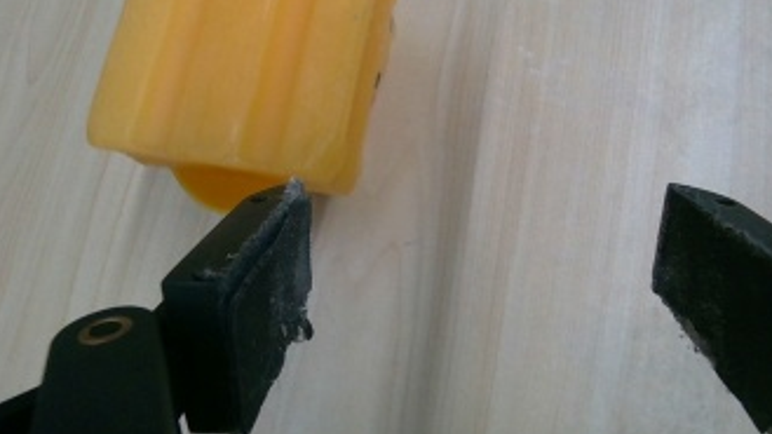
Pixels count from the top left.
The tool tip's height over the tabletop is 9.6 centimetres.
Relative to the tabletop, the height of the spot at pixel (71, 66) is 0.0 centimetres.
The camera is 20.9 centimetres above the tabletop.
